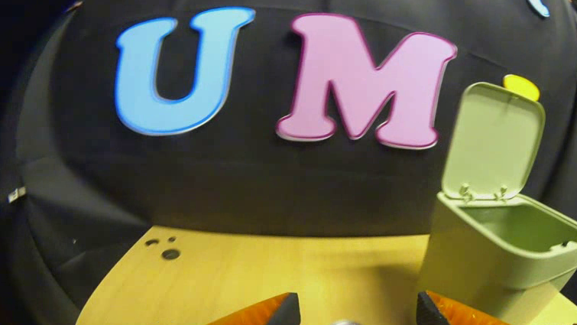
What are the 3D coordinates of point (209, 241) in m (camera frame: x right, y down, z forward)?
(-0.235, 0.237, 0.635)

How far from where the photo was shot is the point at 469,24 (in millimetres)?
369

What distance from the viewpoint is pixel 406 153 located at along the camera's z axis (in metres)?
0.524

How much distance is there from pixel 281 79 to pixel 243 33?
151 mm

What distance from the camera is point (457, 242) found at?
0.730ft

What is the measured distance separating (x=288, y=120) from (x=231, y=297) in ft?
1.420

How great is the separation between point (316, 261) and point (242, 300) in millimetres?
216

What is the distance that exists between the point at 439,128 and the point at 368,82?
8.15 inches

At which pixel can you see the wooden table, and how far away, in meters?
(232, 281), 0.474 meters

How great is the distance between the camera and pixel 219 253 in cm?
58.0

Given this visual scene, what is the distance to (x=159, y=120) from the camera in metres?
0.514

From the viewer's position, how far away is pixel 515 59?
0.353 metres

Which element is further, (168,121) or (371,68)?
(168,121)

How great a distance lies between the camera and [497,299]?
0.135 m

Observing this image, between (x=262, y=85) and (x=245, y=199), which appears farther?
(x=245, y=199)

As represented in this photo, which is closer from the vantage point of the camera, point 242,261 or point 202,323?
point 202,323

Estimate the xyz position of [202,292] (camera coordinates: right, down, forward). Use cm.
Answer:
(-20.5, 29.5, 43.4)

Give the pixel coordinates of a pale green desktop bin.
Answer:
(504, 262)

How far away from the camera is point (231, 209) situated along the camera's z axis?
2.045 feet
